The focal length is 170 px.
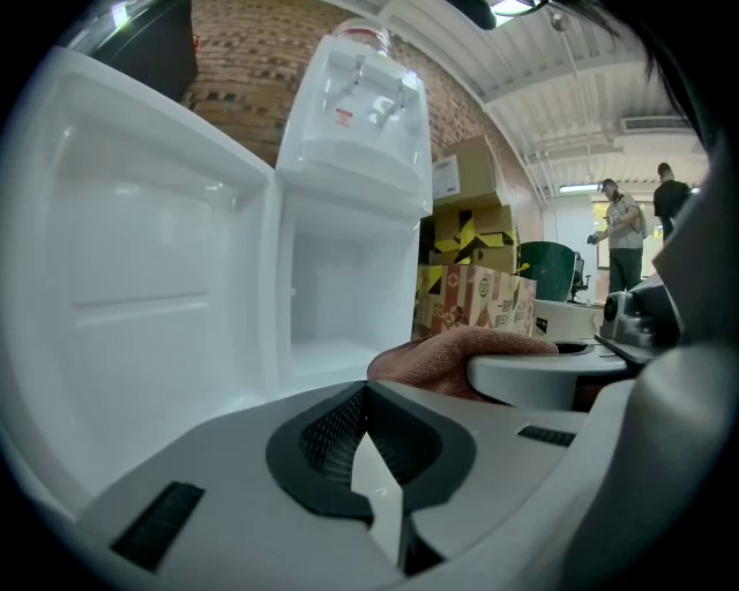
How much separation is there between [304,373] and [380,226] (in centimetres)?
32.9

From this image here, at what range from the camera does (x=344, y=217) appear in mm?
314

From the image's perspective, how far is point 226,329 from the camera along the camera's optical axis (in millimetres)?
183

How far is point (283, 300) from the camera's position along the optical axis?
0.822ft

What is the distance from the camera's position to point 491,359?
98 mm

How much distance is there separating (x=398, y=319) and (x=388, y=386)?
0.935 ft

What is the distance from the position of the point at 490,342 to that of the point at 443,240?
2.041ft

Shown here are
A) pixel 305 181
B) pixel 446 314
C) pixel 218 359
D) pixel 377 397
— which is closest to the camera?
pixel 377 397

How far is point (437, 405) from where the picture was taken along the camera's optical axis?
0.235ft

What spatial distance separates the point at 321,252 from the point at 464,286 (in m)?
0.38

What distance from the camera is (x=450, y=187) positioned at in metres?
0.50

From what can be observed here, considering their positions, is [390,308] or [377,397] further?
[390,308]

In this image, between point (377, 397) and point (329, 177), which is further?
point (329, 177)

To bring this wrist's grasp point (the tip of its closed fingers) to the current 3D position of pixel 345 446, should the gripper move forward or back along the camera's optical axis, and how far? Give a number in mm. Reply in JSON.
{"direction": "back", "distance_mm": 30}

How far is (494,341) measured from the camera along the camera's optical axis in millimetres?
106

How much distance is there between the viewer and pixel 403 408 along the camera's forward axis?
0.235ft

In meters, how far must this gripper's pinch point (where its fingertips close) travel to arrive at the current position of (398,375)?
0.03

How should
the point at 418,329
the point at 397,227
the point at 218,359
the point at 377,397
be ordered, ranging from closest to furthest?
the point at 377,397, the point at 218,359, the point at 397,227, the point at 418,329

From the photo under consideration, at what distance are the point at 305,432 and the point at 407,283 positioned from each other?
342 mm

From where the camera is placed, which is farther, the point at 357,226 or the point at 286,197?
the point at 357,226

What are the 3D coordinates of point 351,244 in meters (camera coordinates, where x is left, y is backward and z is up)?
(0.049, -0.468, 0.140)

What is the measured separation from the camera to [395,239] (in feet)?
1.25

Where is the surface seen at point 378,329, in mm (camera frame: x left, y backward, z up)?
(-22, -429, -87)

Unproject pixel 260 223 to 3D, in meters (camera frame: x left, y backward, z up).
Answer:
(0.138, -0.191, 0.091)

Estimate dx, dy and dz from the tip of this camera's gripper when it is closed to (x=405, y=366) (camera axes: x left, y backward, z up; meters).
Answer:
(-0.021, -0.022, -0.004)

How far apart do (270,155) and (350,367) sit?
1.350 feet

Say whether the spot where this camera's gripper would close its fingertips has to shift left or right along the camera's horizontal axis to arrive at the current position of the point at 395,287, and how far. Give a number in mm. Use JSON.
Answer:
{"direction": "right", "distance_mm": 50}
